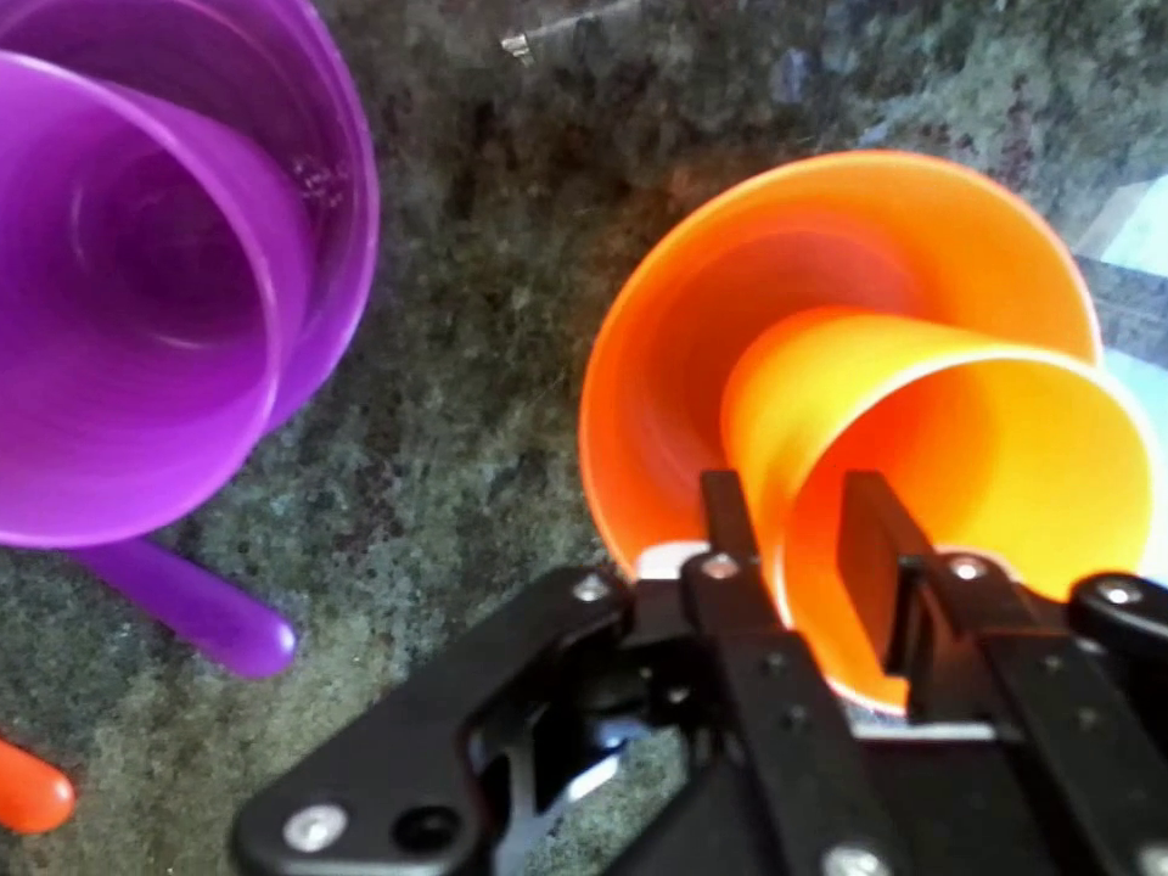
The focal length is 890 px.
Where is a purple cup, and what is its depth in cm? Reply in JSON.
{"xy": [62, 318], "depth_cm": 19.5}
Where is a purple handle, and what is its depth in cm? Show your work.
Pixel: (196, 610)
Endpoints: (167, 626), (202, 568)
Size in pixels = √((202 − 167)² + (626 − 568)²) = 68 px
Real size ≈ 1.9 cm
Distance from the camera = focal length × real size ÷ size in pixels = 890 × 1.9 ÷ 68 = 24.9 cm
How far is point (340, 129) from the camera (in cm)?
20.8
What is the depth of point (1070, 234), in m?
0.241
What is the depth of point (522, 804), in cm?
10.3
